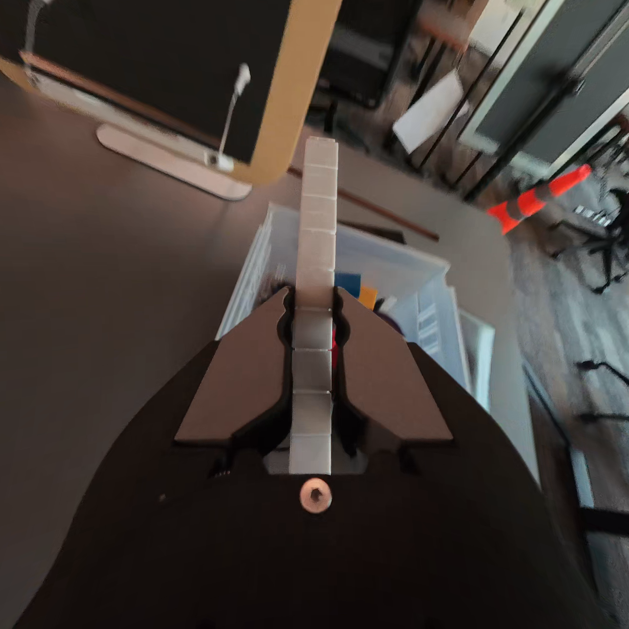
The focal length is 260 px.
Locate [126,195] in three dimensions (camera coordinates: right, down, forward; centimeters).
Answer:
(-24.9, -15.8, 35.0)

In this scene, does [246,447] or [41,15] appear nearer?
[246,447]

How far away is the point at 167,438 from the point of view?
0.063m

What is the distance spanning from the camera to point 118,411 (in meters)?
0.238

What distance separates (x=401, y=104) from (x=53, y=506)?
355.2 centimetres

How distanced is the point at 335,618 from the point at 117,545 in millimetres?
37

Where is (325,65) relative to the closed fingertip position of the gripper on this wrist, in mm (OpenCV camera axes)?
(61, -1373, 1314)

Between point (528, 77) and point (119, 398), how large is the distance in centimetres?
85.3

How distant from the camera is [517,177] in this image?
8.764 feet

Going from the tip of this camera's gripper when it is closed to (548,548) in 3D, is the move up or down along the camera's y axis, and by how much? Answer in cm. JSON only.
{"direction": "down", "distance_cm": 5.5}

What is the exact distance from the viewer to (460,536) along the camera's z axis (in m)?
0.045

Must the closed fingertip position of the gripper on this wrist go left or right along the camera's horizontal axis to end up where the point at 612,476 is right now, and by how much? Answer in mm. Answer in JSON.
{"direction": "right", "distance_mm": 1437}

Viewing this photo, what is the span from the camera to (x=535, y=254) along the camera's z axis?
6.586 ft

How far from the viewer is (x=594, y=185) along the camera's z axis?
3080 mm

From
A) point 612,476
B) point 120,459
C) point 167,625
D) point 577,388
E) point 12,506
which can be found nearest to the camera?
point 167,625

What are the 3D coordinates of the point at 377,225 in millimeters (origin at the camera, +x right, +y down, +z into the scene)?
(110, -157, 464)

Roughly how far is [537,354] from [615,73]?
1421 millimetres

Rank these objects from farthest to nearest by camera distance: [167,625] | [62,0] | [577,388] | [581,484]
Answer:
[577,388] → [581,484] → [62,0] → [167,625]

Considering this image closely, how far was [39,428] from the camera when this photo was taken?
21.9 cm

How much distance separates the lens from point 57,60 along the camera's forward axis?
27.5cm

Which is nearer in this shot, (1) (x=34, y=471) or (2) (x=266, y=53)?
(1) (x=34, y=471)

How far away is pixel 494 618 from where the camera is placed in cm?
3.7

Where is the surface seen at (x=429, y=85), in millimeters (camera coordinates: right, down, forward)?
(1300, -2584, 2980)

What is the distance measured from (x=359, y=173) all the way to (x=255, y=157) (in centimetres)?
28.9

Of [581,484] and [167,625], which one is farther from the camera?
[581,484]

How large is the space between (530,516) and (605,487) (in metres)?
1.933

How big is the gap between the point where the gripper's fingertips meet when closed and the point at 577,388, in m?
2.024
